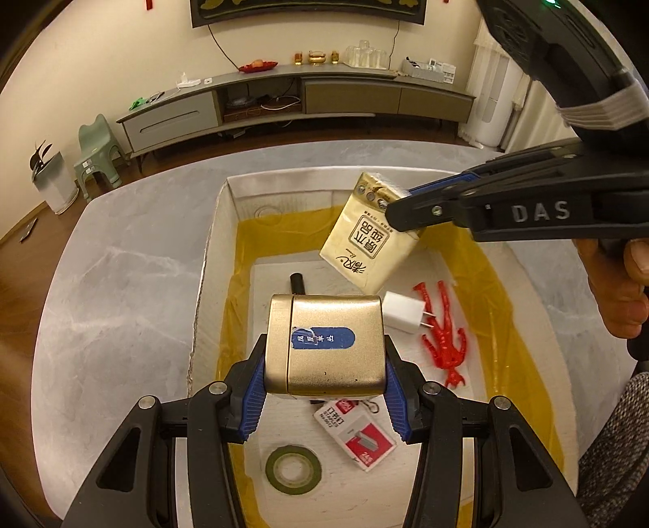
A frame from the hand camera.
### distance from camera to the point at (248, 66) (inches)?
around 41.1 inches

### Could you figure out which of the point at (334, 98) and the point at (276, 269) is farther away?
the point at (334, 98)

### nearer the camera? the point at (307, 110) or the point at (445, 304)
the point at (445, 304)

